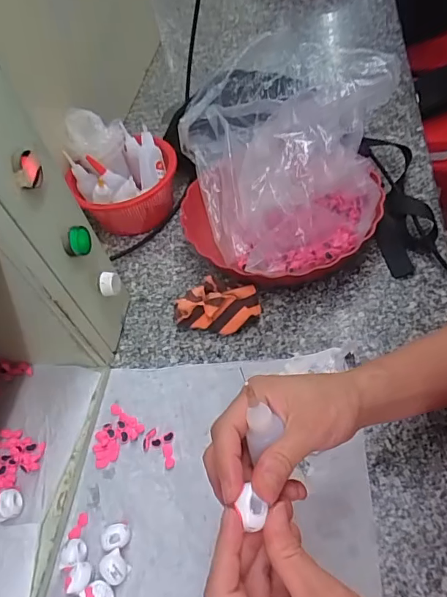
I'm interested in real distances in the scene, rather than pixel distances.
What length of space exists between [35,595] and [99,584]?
5.9 centimetres

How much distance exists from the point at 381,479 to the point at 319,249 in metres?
0.26

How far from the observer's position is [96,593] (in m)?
0.35

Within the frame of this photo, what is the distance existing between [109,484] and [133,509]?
0.120 ft

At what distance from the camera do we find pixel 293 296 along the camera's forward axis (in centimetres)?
54.0

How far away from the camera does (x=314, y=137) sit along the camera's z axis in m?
0.50

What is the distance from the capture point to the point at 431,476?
1.251 ft

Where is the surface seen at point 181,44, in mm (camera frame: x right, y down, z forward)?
(-84, -519, 1005)

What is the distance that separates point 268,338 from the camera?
19.98 inches

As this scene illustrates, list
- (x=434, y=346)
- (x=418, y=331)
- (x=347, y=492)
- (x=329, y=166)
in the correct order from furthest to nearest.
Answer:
(x=329, y=166) → (x=418, y=331) → (x=347, y=492) → (x=434, y=346)

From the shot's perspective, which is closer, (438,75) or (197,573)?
(197,573)

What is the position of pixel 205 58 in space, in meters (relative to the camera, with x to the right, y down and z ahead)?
(-0.034, -0.474, 0.964)

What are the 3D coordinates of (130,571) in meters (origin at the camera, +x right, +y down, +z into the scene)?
(-0.082, 0.240, 0.375)

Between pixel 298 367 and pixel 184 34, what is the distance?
0.86 meters

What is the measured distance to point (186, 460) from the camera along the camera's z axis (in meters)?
0.43

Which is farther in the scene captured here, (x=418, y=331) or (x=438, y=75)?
(x=438, y=75)

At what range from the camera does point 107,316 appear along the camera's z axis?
523mm

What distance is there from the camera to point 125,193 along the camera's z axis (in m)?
0.60

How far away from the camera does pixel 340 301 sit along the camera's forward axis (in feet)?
1.71

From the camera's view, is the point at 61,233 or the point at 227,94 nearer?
the point at 61,233

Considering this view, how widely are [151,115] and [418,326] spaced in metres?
0.62

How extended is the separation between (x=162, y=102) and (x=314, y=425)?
0.77m

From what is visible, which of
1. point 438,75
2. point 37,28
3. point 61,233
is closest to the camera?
point 61,233
